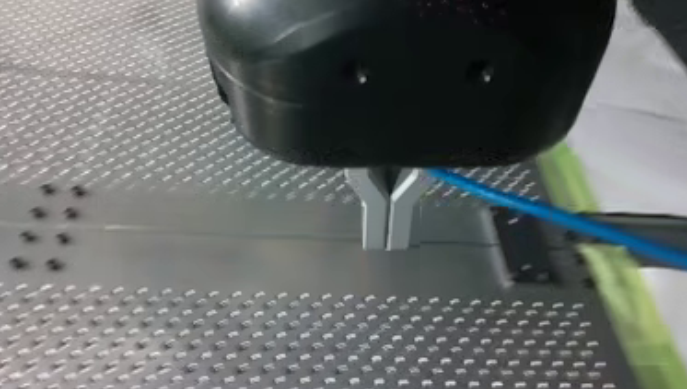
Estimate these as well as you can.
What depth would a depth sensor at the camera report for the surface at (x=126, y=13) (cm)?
78 cm

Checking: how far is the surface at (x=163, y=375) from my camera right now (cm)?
44 cm

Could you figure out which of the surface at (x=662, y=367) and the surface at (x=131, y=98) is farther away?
the surface at (x=131, y=98)

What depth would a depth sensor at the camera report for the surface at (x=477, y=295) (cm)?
52 cm

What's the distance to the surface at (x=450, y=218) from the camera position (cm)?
59 cm

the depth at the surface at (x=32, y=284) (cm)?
48 cm

